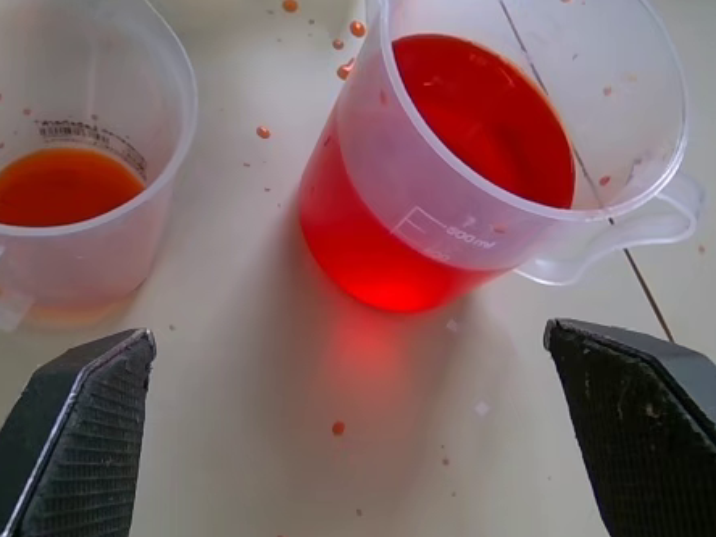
What is the distance between the camera and the spot at 12,484? Give it in centimeters. No need to be exact. Tell me briefly.

Depth: 6 centimetres.

What is the distance between the camera and the spot at 139,355? Give it in centimeters. No need to be exact. Tell me briefly.

Depth: 9 centimetres.

What is the distance between the camera and the spot at 253,399? Give it in centimeters. No need to be exact. Tell me briefly.

Depth: 22 centimetres.

What is the distance between the camera and the spot at 94,157? Give it in centimeters. No need to be exact. Tell me briefly.

Depth: 21 centimetres.

What is the distance between the camera and the spot at 618,87? Give it in centimeters. No need to be exact. Tell me briefly.

Depth: 21 centimetres.

What is the distance between the camera and the spot at 353,473? Give it in centimeters. No need to be exact. Tell me briefly.

Depth: 22 centimetres.

What's the distance to the spot at 289,62 from the camera position? Give it in centimeters. No need to be exact. Tell me briefly.

27 centimetres from the camera.

